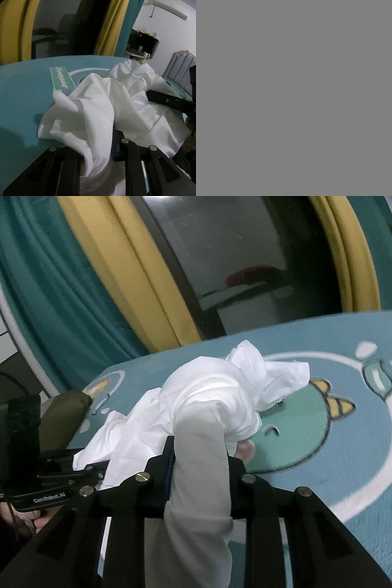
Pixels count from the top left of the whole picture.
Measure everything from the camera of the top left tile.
Which one is farther, camera-wise: point <39, 60> or point <52, 32>?
Answer:
point <52, 32>
If you stretched a string from point <39, 60> straight to point <171, 79>, how long would it be? In millimeters, please.
Answer:
around 2160 millimeters
So how much further back is point <144, 32> than point <38, 142>, then? In millimeters, please.
Answer:
around 1139 millimeters
Let me know the depth of point <30, 144>. In millimeters, please.
Answer:
around 118 millimeters
Work out which of point <102, 51> and point <171, 79> is closer to the camera.
Answer:
point <102, 51>
